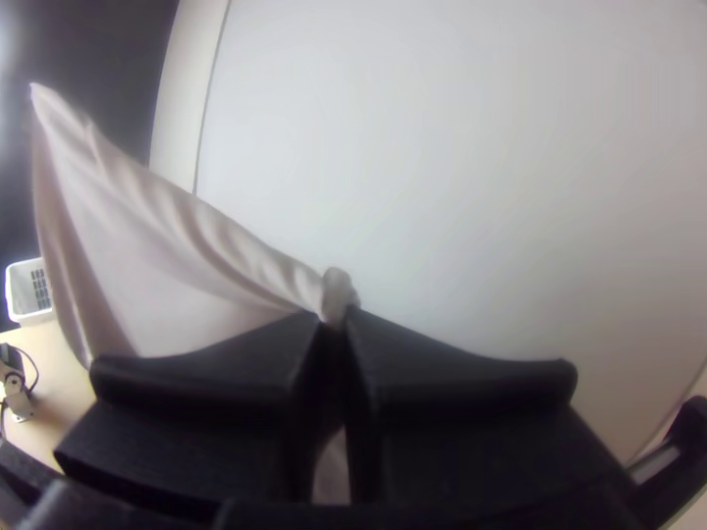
Quick one: depth of the spot at pixel (539, 137) in cm?
60.3cm
What depth does the camera see the spot at pixel (378, 256) at in cm?
87.9cm
Who is nearer to the camera, the spot at pixel (191, 169) or the spot at pixel (255, 111)?
the spot at pixel (255, 111)
Is the spot at pixel (111, 93) nearer the camera than the spot at pixel (98, 56), or is it the reverse?
the spot at pixel (98, 56)
How far back from the lens is the spot at pixel (293, 197) in cm?
99.3cm
Q: distance between the spot at pixel (293, 197) and the spot at pixel (255, 111) in cm?
34.4cm
